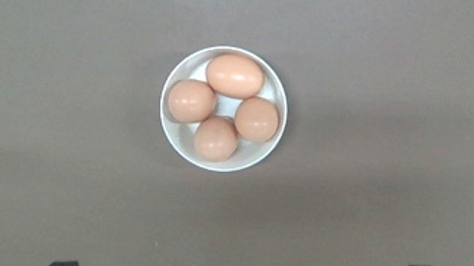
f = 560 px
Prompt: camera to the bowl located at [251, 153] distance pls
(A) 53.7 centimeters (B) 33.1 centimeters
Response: A

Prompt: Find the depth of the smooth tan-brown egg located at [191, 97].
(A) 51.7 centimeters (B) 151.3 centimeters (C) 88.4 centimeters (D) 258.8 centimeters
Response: A

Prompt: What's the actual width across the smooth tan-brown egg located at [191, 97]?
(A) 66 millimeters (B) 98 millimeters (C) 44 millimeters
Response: C

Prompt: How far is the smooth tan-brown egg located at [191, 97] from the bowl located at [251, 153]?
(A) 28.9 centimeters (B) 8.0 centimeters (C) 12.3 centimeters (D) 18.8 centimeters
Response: B

